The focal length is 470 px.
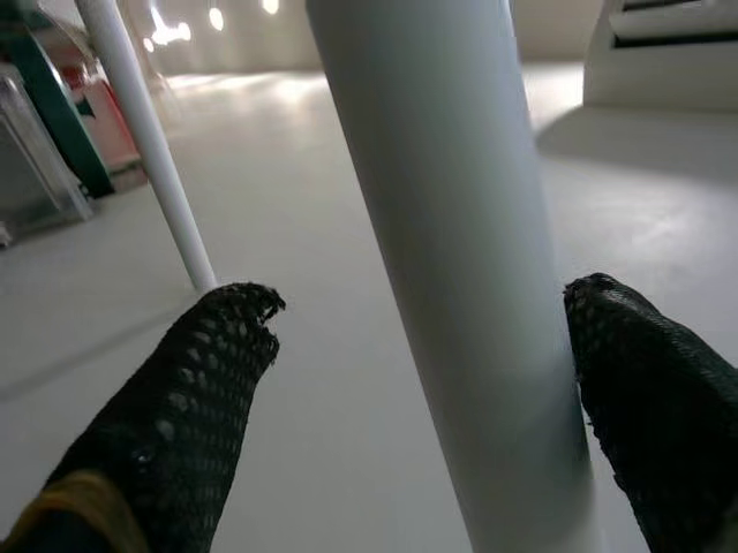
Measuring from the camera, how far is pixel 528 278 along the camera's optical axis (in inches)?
2.69

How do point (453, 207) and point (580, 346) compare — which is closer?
point (453, 207)

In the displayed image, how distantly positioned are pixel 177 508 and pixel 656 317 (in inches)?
3.00

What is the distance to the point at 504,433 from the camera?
7.6 centimetres

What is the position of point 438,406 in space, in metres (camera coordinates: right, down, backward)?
(0.012, 0.023, -0.080)

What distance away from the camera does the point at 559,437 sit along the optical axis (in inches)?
3.08

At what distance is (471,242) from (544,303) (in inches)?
0.68

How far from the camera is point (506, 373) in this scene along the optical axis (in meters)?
0.072

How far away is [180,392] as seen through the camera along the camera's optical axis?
65 mm

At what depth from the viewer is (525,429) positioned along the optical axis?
76 mm

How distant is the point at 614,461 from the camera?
7.7cm

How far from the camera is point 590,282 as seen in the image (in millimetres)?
91

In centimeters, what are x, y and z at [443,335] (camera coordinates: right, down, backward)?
(1.1, 1.0, -7.2)

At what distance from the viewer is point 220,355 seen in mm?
74

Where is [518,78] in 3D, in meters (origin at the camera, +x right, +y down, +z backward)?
(0.020, -0.026, -0.063)

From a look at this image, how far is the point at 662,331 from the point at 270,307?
0.068 m

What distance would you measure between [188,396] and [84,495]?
16 mm
